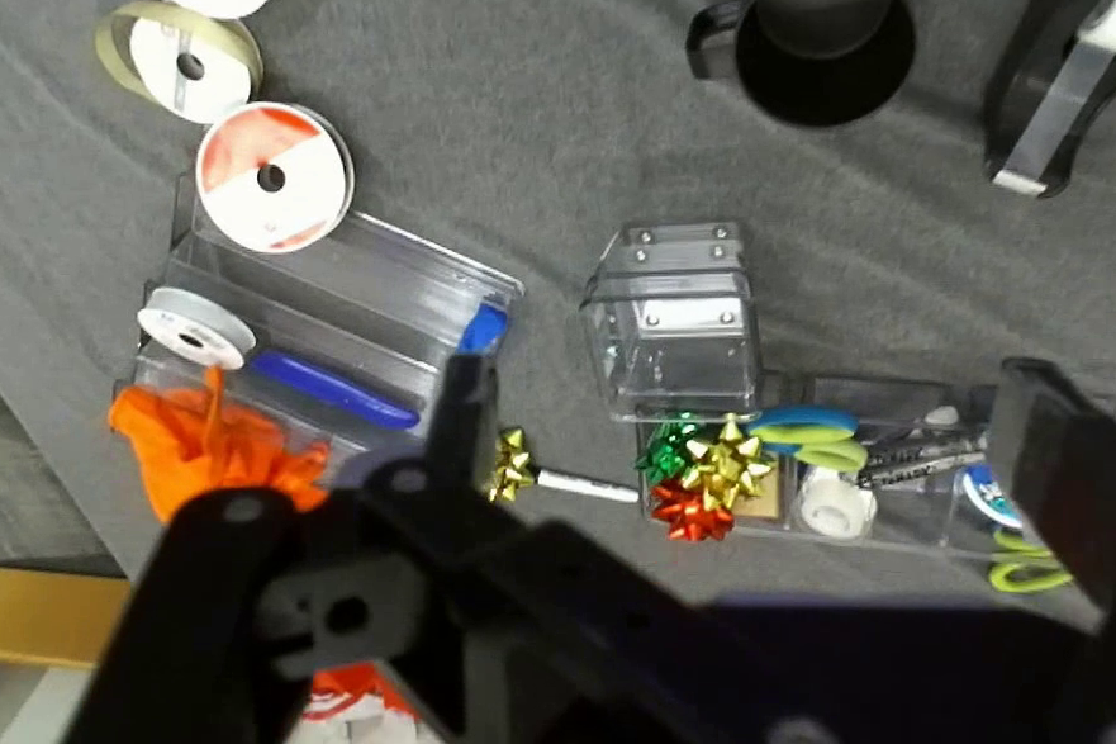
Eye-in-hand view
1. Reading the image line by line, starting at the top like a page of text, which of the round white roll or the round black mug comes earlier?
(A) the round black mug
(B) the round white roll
A
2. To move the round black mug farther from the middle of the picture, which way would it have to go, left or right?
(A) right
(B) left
A
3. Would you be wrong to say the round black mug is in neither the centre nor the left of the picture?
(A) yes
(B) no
B
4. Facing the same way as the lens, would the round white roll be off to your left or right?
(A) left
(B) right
B
